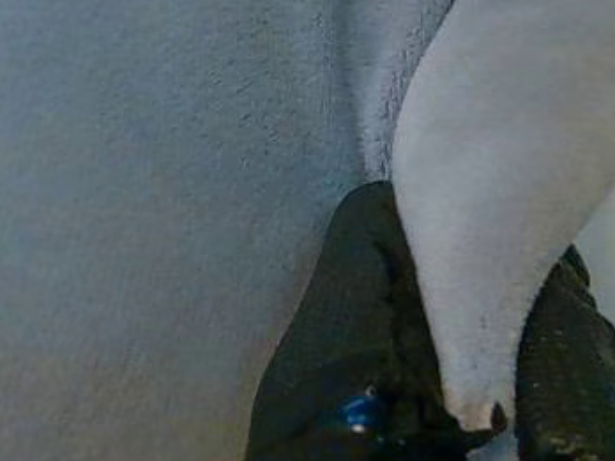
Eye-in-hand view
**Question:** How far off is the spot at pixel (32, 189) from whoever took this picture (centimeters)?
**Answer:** That's 9.1 cm.

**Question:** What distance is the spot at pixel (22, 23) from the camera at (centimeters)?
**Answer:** Around 9.7 cm.

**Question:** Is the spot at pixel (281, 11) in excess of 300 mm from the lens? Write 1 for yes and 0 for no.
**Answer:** 0

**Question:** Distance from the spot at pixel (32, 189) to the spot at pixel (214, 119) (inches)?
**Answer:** The distance is about 1.0 in.

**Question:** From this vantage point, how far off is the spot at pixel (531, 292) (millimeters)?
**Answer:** Roughly 66 mm.

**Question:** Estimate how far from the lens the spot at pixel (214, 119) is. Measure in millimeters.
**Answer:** Maybe 98 mm.

